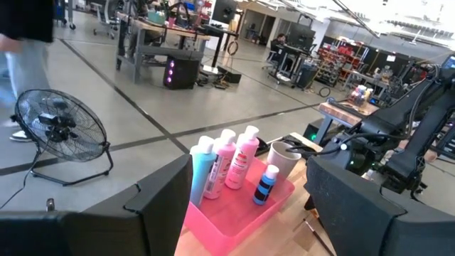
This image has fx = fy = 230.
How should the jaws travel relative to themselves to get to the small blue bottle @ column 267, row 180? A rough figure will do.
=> Right 8 centimeters, then down 23 centimeters, then forward 35 centimeters
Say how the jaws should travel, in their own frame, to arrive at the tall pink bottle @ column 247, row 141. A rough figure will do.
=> Right 3 centimeters, then down 15 centimeters, then forward 38 centimeters
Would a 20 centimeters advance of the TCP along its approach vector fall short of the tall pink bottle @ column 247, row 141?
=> Yes
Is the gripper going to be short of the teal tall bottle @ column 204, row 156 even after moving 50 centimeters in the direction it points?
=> No
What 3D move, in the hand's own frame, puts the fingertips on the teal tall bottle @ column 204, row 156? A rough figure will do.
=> Left 6 centimeters, then down 13 centimeters, then forward 28 centimeters
